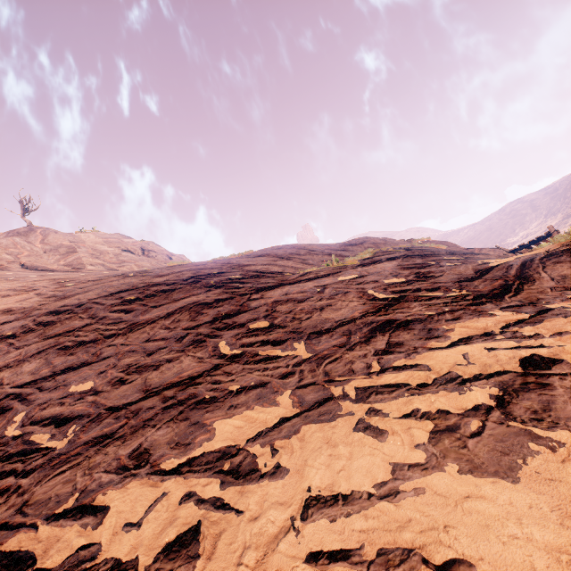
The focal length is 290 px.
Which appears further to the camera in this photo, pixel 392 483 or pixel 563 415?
pixel 563 415

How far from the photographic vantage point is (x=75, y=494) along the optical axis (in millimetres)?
2443

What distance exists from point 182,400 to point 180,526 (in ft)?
5.97

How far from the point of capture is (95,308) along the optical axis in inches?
312

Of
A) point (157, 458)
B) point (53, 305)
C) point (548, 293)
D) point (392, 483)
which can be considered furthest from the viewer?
point (53, 305)

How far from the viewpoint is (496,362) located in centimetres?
262

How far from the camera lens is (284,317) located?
5.41 metres

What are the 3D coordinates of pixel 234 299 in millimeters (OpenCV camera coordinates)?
(-1221, 329, 6793)

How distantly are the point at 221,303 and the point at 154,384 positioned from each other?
109 inches

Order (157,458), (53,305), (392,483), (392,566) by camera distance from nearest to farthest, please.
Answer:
(392,566) → (392,483) → (157,458) → (53,305)

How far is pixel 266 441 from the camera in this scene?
2426mm

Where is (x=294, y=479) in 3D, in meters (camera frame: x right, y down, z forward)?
(0.06, 1.33, 1.96)

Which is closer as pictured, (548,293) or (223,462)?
(223,462)

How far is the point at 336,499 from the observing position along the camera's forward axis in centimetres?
169

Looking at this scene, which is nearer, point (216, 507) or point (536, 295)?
point (216, 507)

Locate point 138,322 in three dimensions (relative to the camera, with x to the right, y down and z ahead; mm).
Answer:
(-3378, 852, 6570)

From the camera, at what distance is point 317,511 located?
165 centimetres

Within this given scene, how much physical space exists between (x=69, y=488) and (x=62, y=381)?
3023 mm

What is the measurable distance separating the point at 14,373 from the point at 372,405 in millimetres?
6805

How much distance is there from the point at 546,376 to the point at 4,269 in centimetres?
2660

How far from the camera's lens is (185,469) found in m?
2.39

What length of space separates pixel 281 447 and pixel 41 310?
382 inches

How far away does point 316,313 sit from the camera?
529cm
